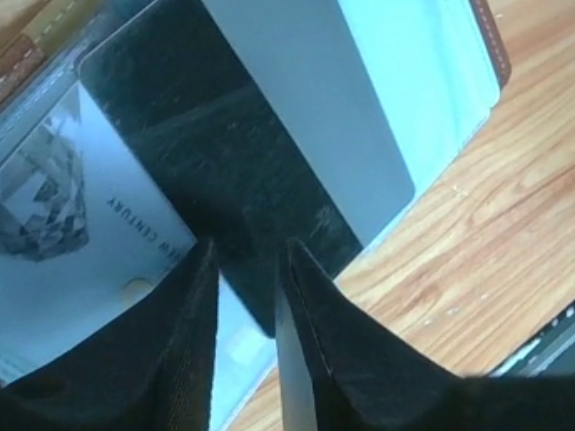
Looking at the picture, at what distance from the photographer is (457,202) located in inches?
8.89

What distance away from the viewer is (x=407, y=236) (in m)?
0.216

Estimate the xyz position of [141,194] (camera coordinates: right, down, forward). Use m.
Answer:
(-0.029, -0.004, 0.139)

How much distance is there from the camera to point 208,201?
14.9 centimetres

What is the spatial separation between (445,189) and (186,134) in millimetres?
104

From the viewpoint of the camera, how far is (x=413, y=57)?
6.75 inches

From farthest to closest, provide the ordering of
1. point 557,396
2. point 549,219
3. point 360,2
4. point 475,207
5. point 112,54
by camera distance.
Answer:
point 549,219 > point 475,207 > point 360,2 > point 112,54 > point 557,396

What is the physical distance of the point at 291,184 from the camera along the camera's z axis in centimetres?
16.0

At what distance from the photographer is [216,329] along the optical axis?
0.503 feet

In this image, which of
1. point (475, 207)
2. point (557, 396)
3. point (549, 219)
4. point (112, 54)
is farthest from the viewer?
point (549, 219)

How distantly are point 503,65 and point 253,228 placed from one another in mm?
95

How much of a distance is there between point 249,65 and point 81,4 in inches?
1.38

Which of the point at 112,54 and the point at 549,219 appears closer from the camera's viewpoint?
the point at 112,54

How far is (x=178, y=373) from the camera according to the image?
9.1cm

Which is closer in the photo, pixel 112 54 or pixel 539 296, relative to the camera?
pixel 112 54

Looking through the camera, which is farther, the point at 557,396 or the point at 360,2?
the point at 360,2

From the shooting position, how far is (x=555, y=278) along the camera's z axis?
11.21 inches

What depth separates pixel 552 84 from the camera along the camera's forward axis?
9.24 inches

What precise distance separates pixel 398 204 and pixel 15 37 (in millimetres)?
103

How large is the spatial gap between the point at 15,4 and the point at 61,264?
4.8 cm

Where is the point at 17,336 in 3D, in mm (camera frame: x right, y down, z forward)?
(-51, 23, 135)

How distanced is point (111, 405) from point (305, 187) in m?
0.100

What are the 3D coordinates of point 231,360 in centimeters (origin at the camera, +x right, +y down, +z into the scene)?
(-1.3, 3.3, 16.9)
